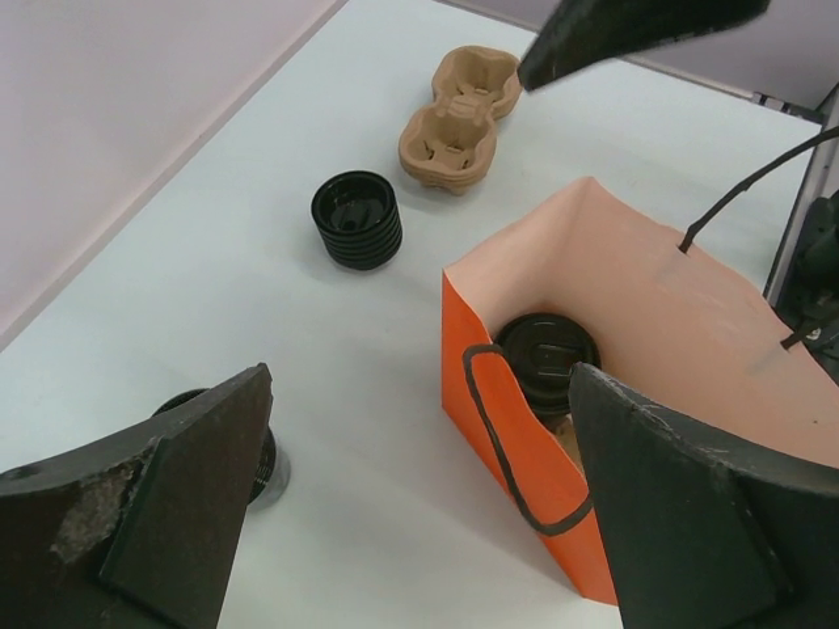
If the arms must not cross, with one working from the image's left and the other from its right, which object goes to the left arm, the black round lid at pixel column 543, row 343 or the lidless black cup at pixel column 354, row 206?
the lidless black cup

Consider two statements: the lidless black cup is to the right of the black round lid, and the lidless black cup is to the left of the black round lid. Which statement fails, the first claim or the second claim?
the first claim

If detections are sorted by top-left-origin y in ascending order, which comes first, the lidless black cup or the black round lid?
the lidless black cup

